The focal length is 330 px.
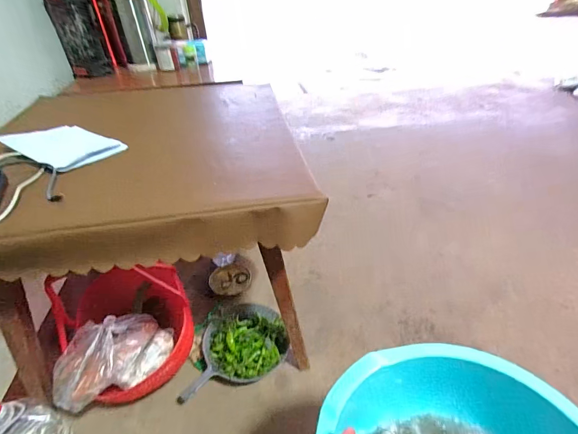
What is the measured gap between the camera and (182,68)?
125.0cm

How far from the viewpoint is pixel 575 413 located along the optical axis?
1.380ft

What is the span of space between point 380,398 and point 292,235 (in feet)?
1.034

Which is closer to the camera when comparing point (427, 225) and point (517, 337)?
point (517, 337)

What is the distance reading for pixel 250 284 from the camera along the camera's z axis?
1157 mm

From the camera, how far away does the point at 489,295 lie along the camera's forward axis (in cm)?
108.8

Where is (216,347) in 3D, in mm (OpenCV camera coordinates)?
(-199, 359, 916)

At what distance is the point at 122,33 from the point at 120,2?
96 mm

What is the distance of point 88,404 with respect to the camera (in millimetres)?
744

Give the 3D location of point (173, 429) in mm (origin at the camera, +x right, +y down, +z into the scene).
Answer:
(-281, 517, 813)

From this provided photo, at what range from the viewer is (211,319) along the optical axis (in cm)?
98.8

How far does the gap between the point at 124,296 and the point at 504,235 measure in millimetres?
1385

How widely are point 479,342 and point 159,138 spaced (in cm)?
102.5

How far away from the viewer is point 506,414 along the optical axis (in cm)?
49.1

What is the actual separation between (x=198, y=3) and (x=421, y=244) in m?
1.505

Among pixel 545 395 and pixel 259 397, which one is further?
pixel 259 397

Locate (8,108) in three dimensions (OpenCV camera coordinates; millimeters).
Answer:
(-739, -285, 885)

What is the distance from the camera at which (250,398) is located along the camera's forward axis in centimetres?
86.5

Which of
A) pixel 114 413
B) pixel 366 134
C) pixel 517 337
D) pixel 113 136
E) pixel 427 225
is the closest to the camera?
pixel 113 136

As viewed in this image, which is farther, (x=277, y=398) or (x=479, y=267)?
(x=479, y=267)

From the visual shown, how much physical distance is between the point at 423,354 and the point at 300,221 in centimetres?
27.9

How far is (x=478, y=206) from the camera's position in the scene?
56.54 inches

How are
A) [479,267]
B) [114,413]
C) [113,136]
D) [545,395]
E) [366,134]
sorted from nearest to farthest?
[545,395]
[113,136]
[114,413]
[479,267]
[366,134]
